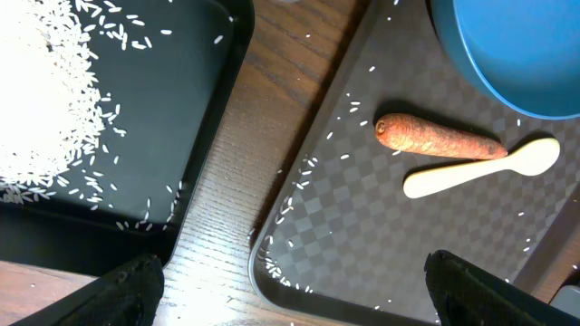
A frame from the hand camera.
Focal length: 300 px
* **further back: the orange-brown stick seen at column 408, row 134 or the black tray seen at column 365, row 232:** the black tray
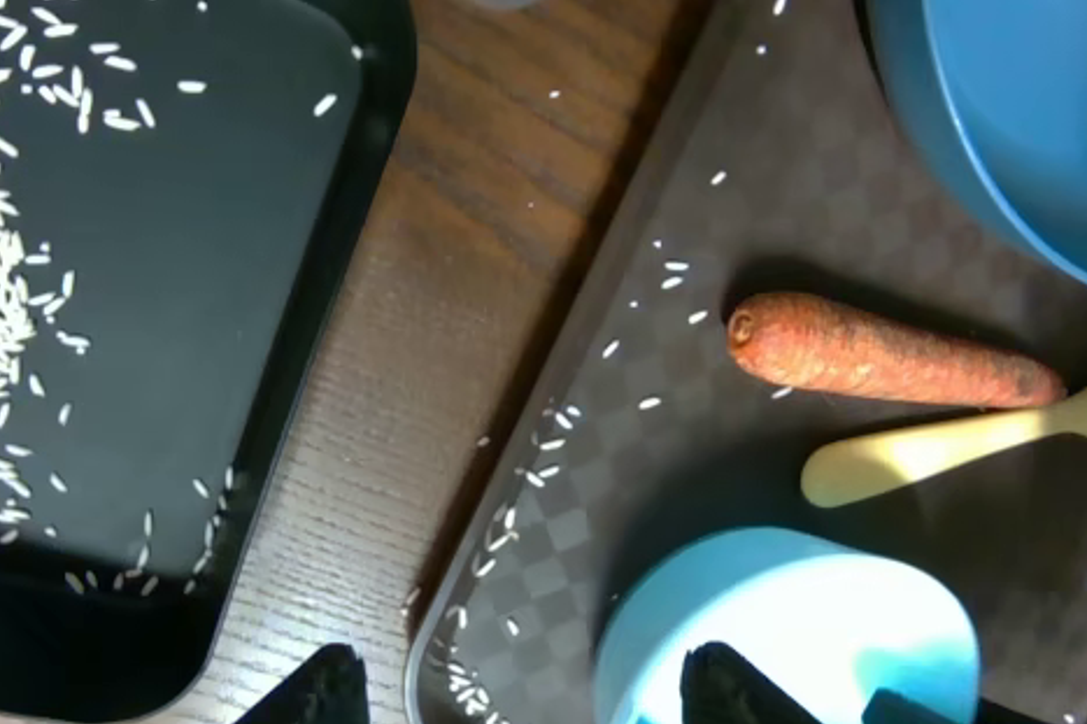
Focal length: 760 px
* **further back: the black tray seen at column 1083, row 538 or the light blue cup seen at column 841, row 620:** the black tray
